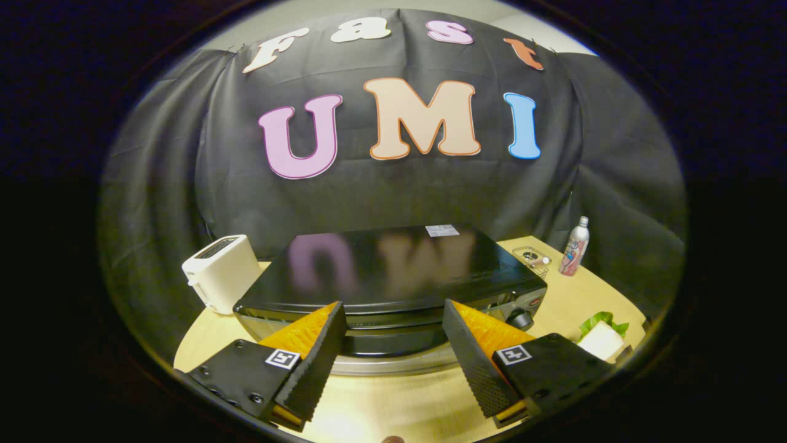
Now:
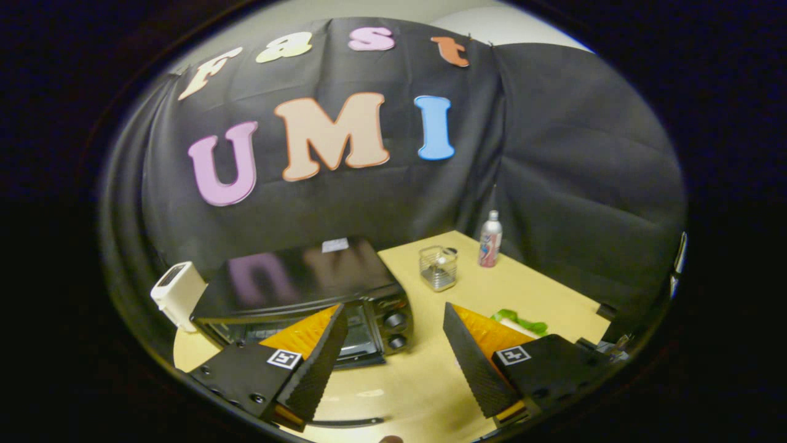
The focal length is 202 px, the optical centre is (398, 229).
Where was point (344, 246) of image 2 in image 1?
[454, 232]
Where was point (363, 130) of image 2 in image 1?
[456, 117]
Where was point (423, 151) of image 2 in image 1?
[513, 147]
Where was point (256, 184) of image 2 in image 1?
[336, 160]
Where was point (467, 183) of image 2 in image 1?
[549, 187]
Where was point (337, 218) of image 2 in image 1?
[420, 207]
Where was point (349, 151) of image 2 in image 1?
[442, 136]
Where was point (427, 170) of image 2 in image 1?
[514, 167]
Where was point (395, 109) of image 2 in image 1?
[485, 102]
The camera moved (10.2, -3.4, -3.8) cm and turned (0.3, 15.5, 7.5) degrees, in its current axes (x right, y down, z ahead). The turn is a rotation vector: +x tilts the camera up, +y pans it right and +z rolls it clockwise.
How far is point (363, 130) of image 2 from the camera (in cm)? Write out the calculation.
Match in image 1: (456, 117)
Lens distortion: too large to triangulate
Depth ≈ 59.3 cm
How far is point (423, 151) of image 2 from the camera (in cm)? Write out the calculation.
Match in image 1: (513, 147)
Lens distortion: too large to triangulate
Depth ≈ 71.7 cm
